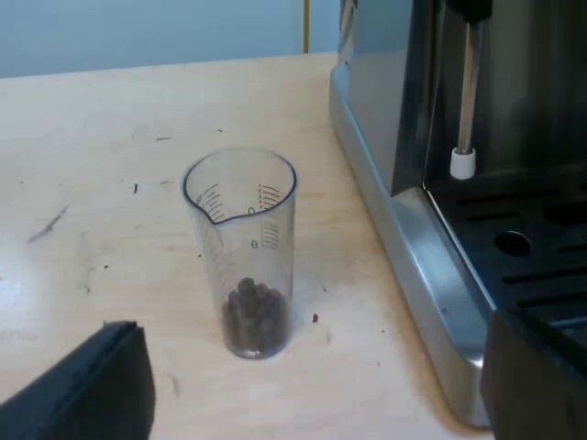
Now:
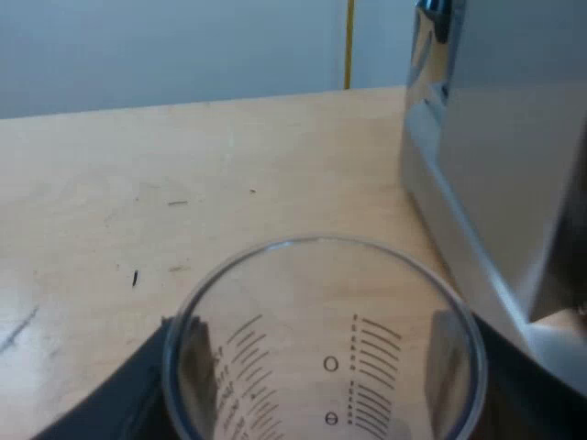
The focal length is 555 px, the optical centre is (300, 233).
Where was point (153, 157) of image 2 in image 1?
[142, 105]
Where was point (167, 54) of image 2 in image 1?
[145, 23]
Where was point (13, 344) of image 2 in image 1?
[51, 229]
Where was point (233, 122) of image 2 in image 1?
[205, 79]
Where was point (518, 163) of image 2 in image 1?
[383, 97]
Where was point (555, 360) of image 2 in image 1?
[400, 215]
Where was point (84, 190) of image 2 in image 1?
[91, 129]
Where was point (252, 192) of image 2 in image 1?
[220, 131]
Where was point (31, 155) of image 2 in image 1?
[45, 103]
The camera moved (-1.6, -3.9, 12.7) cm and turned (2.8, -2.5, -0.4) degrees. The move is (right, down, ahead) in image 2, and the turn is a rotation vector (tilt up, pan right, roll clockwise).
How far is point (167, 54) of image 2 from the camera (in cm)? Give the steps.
In image 1: (145, 23)
Lens distortion: small
Without the rotation = (145, 23) rotated by (-2.8, 2.5, 0.4) degrees = (175, 55)
Parallax in x = 175 - 167 = 8 px, too small to triangulate
Estimated depth ≈ 81.4 cm
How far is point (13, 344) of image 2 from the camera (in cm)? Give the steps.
In image 1: (51, 229)
Lens distortion: small
Without the rotation = (51, 229) rotated by (-2.8, 2.5, 0.4) degrees = (79, 254)
Parallax in y = 254 - 344 = -90 px
Pixels from centre = 254 - 233 = 21 px
Depth = (focal length * move down - pixels from centre * move ahead) / parallax = (555 * (-3.9) - 21 * 12.7) / (-90) = (-2164.5 - 266.7) / (-90) = -2431.2 / (-90) = 27.0 cm
